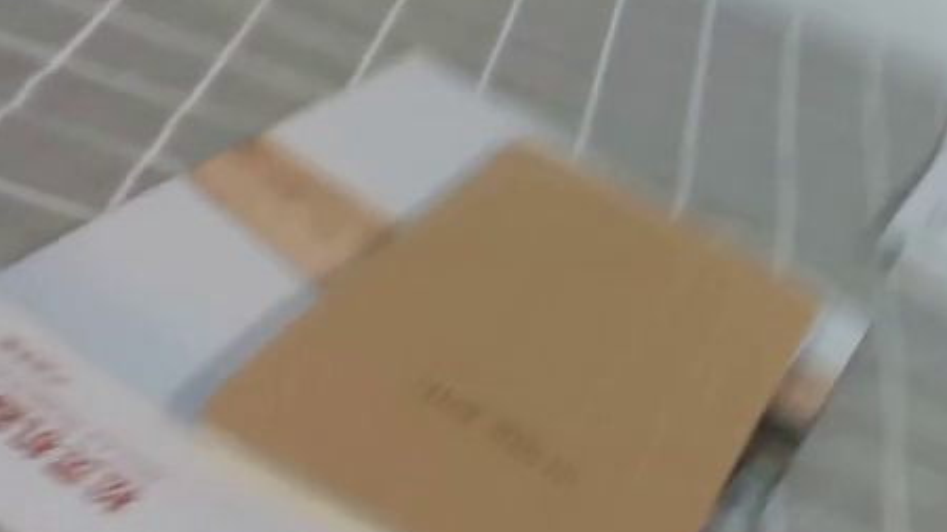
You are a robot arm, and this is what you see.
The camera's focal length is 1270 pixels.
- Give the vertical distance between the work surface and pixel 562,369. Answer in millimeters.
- Around 17 millimetres.
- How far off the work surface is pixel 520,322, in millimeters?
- Around 17 millimetres.
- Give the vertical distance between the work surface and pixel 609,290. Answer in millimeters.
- Around 16 millimetres.
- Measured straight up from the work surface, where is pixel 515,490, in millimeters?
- Around 16 millimetres.
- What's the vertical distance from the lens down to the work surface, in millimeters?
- Around 299 millimetres.
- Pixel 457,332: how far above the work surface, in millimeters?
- Around 17 millimetres.
